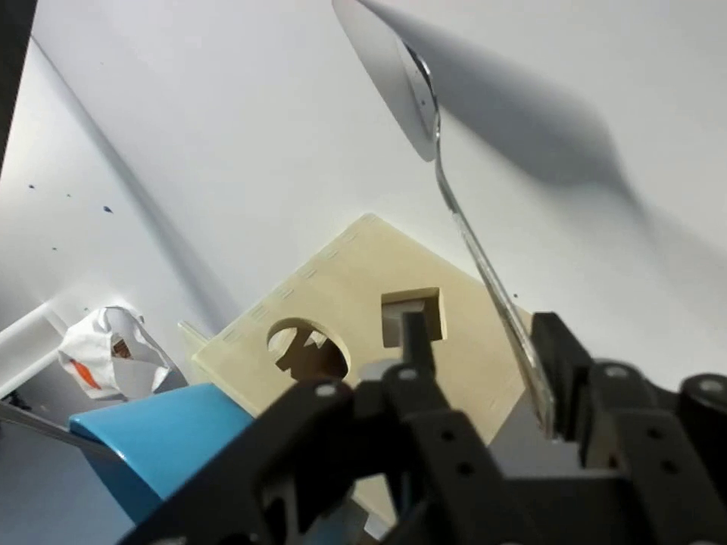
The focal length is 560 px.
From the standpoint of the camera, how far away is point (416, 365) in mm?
130

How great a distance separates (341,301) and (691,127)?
186 millimetres

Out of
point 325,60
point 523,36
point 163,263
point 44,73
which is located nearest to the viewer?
point 523,36

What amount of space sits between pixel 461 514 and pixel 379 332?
22.7cm

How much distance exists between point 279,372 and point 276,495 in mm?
188

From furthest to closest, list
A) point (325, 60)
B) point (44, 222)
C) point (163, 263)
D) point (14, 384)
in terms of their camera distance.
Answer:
point (14, 384) → point (44, 222) → point (163, 263) → point (325, 60)

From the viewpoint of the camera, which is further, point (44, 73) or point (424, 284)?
point (44, 73)

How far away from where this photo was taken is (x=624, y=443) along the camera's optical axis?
0.093 metres

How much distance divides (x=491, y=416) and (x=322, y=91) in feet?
0.683

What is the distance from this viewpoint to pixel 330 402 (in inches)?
4.52

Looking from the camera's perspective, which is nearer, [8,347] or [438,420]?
[438,420]

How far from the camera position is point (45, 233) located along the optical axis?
90.9 centimetres

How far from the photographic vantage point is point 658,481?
0.083 m

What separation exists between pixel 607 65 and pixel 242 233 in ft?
1.128

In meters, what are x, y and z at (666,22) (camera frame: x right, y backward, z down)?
(0.109, -0.197, -0.090)

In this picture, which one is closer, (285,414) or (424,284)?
(285,414)

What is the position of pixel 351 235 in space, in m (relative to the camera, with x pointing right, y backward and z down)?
(-0.007, -0.344, -0.023)

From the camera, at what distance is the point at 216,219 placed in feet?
1.664

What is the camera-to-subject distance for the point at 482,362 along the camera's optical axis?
306 mm

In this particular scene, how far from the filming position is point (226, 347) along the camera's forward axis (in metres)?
0.284

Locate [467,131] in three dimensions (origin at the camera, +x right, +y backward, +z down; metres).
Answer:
(0.053, -0.281, -0.072)

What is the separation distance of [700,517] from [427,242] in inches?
10.99

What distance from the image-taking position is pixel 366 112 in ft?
1.036
